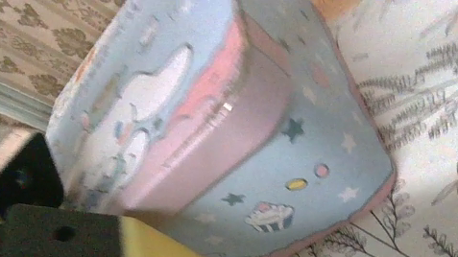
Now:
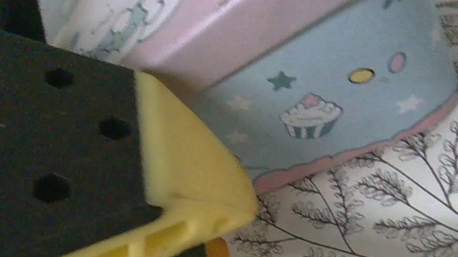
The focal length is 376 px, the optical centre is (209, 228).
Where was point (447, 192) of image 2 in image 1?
[393, 236]
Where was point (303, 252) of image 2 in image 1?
out of view
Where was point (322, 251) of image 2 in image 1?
out of view
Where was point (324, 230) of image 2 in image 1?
out of view
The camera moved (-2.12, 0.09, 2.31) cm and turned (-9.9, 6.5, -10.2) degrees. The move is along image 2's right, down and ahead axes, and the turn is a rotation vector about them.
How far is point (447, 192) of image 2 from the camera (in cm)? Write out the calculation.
Match in image 1: (393, 236)
Lens distortion: small
Without the rotation = (393, 236) rotated by (9.9, -6.5, 10.2) degrees = (345, 200)
Parallax in x = 345 - 447 = -102 px
Pixels from centre = 345 - 209 = 136 px
Depth = (focal length * move right - pixels from centre * move ahead) / parallax = (376 * (-2.12) - 136 * 2.31) / (-102) = (-797.12 - 314.16) / (-102) = -1111.28 / (-102) = 10.9 cm
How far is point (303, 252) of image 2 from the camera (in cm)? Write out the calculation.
Match in image 1: out of view, so can't triangulate
Estimated depth ≈ 13.2 cm
